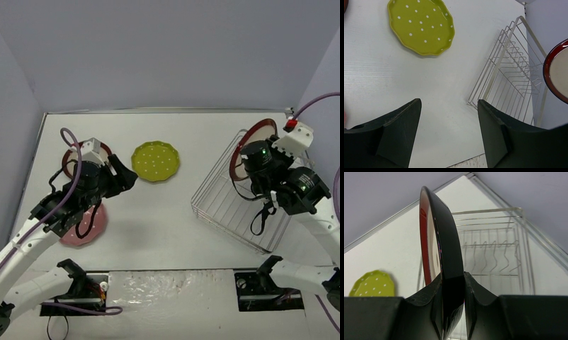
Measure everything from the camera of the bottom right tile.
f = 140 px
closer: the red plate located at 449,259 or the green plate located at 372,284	The red plate.
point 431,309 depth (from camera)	70 mm.
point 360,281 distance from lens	546 mm.
